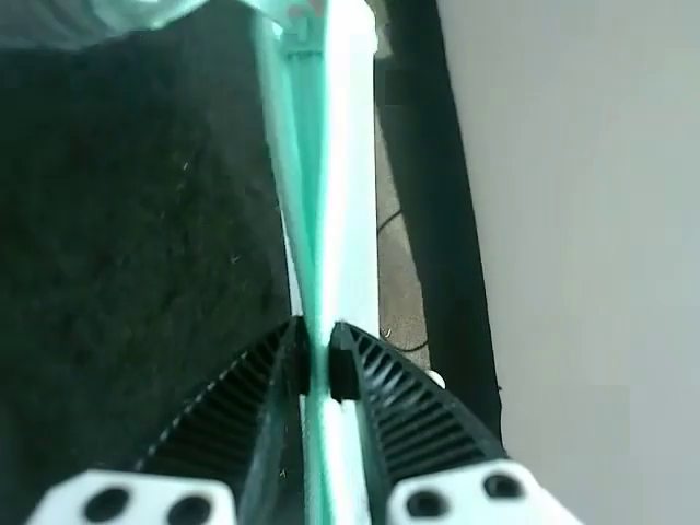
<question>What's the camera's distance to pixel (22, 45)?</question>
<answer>From the viewpoint of this photo, pixel (22, 45) is 7.6 inches away.</answer>
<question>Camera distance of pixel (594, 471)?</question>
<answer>The camera sees pixel (594, 471) at a depth of 16.8 inches.</answer>
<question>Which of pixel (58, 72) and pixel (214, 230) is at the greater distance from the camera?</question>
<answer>As for pixel (58, 72) and pixel (214, 230), the farther away is pixel (214, 230).</answer>
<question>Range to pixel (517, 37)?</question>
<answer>The camera is separated from pixel (517, 37) by 14.7 inches.</answer>
